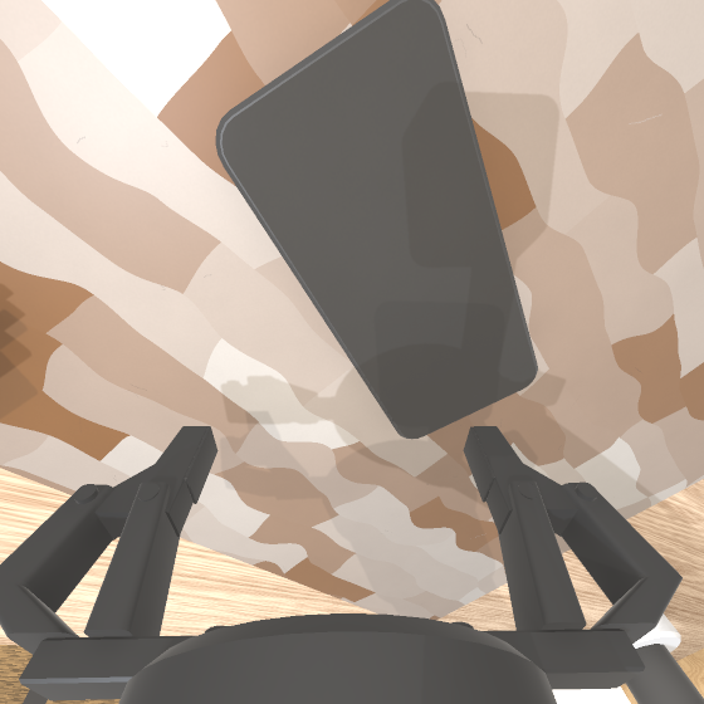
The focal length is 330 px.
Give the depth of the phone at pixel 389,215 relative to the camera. approx. 10.6cm
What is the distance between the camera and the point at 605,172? approx. 11.6cm
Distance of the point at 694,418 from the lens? approx. 19.1cm
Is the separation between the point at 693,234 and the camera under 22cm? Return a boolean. true
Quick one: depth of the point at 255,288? approx. 12.0cm
